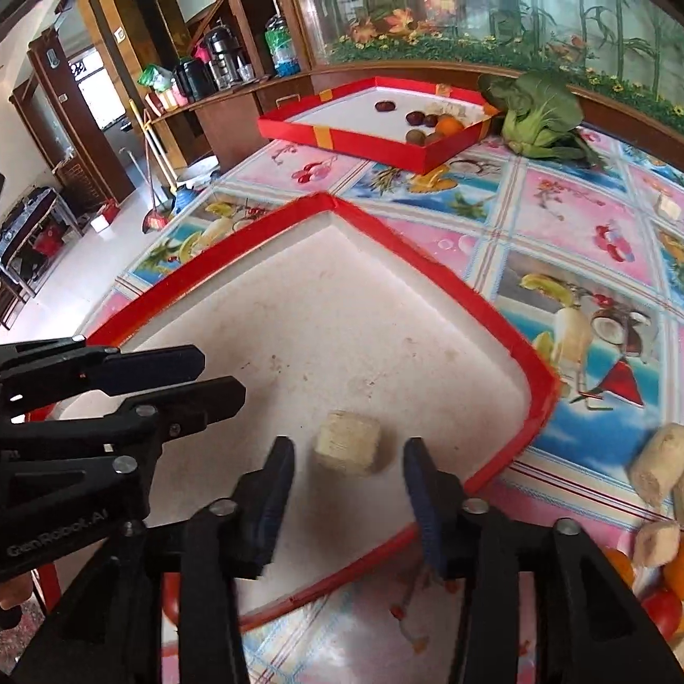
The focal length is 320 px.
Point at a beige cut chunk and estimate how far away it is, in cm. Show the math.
Pixel: (348, 438)
Edge pixels: (317, 436), (377, 448)
Span in pixels = √((377 − 317)² + (448 − 436)²) = 61 px
Physical span ≈ 2.4 cm
Distance = focal length × physical span ÷ span in pixels = 320 × 2.4 ÷ 61 = 12.6 cm
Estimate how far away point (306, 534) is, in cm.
12.7
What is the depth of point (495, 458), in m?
0.121
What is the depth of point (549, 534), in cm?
6.6
